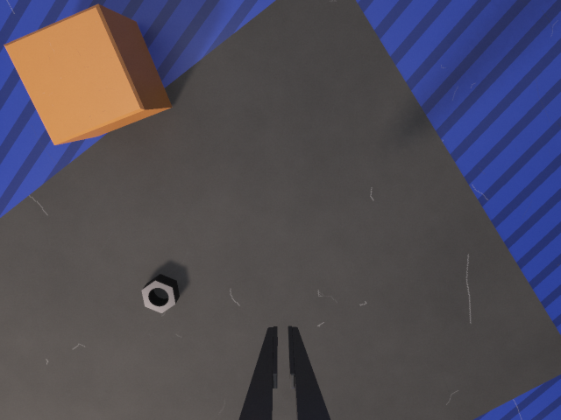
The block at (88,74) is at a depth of 18.5 centimeters.
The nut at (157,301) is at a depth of 26.1 centimeters.
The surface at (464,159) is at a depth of 23.7 centimeters.
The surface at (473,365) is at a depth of 27.2 centimeters.
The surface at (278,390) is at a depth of 28.1 centimeters.
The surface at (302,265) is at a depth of 25.7 centimeters.
